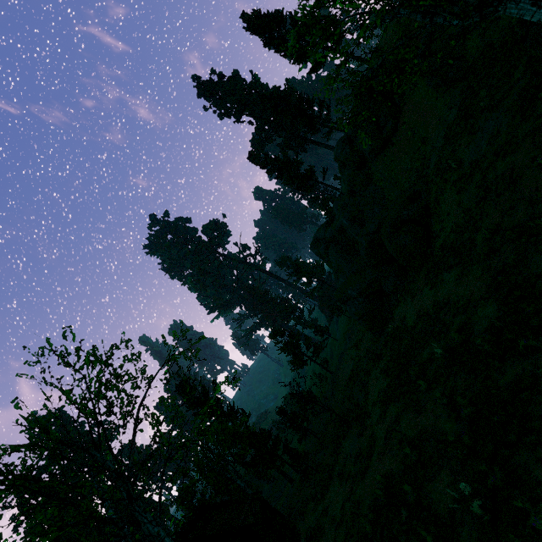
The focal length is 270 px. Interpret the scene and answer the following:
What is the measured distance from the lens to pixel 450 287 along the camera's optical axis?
43.8 ft

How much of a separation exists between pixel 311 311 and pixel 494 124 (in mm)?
57866

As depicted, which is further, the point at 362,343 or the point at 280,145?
the point at 280,145

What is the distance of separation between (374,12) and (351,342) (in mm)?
35306

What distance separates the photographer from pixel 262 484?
62.8 m

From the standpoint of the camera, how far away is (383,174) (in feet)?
90.2

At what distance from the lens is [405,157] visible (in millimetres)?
23781

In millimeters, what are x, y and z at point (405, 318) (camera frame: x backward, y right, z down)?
(-19000, 9411, 3355)

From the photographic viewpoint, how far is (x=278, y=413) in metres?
34.8

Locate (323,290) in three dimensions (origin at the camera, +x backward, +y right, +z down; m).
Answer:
(-68.44, 13.37, 5.03)

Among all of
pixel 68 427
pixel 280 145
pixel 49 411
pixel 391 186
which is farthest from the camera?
pixel 68 427

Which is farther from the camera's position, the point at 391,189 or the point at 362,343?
the point at 362,343

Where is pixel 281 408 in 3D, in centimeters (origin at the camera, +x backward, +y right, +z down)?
(-3494, 136, 1774)

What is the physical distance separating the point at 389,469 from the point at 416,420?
7.03 feet

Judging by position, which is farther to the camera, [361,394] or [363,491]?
[361,394]

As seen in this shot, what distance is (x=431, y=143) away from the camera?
804 inches

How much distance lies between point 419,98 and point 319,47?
587 inches

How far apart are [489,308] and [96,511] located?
15.3m

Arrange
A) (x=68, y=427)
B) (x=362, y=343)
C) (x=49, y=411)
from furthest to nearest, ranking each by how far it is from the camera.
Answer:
(x=68, y=427), (x=362, y=343), (x=49, y=411)

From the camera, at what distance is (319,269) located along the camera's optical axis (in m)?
61.8

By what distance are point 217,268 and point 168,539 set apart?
66474 millimetres

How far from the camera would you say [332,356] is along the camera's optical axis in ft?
193

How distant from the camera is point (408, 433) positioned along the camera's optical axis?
10656 millimetres
